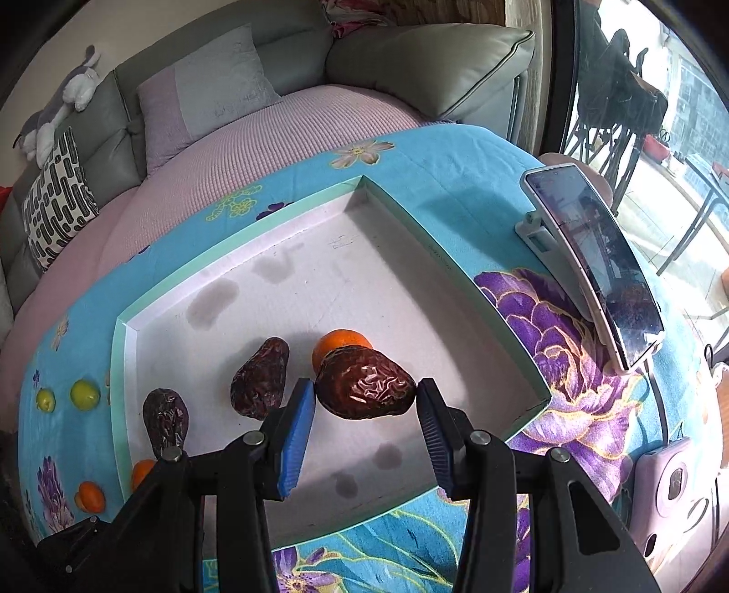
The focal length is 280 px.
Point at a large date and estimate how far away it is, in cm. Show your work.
Location: (365, 389)
Opposite edges: (365, 346), (365, 418)
Apparent size = 418 - 346 = 72 px
Actual size ~ 3.2 cm
Distance from the camera = focal length * actual size / apparent size = 280 * 3.2 / 72 = 12.4 cm
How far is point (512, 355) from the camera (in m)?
0.145
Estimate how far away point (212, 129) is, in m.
0.515
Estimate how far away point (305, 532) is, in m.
0.127
